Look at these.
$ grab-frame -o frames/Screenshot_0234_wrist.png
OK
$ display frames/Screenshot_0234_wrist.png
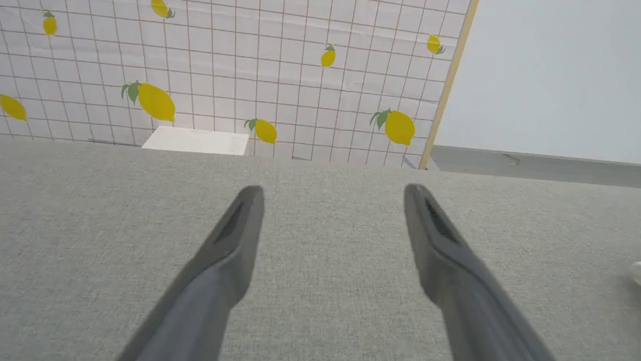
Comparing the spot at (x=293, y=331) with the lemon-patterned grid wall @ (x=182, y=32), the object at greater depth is the lemon-patterned grid wall @ (x=182, y=32).
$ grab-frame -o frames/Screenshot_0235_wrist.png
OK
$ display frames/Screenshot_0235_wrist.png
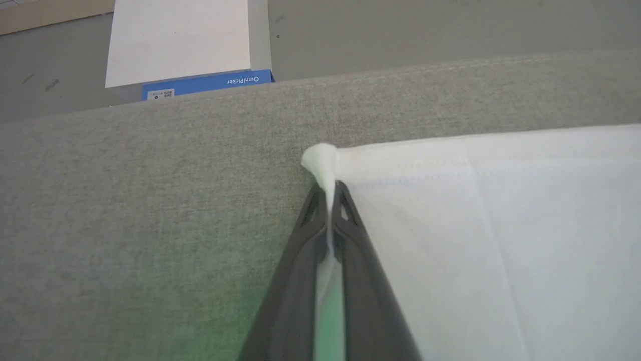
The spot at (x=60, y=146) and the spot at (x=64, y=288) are 0.065 m apart.
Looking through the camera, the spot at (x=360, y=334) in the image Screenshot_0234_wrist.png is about 0.204 m away.
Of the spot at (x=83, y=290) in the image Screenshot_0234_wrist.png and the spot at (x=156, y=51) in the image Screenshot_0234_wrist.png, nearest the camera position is the spot at (x=83, y=290) in the image Screenshot_0234_wrist.png.
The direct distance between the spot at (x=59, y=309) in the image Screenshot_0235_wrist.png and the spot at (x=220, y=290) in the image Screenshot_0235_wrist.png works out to 0.065 m.
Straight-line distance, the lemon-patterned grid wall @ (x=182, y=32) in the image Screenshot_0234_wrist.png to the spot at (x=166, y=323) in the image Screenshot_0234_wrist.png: 0.802 m.
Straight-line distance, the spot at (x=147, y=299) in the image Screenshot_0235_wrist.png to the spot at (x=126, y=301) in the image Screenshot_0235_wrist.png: 0.008 m.
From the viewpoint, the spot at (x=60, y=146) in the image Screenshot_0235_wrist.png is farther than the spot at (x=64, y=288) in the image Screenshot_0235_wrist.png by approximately 0.023 m.
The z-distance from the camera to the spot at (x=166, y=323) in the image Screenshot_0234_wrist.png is 0.066 m.
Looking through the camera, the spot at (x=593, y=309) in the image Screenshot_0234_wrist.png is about 0.243 m away.
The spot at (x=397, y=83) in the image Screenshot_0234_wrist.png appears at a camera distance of 0.830 m.
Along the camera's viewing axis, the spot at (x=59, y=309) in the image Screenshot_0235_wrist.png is 0.085 m out.
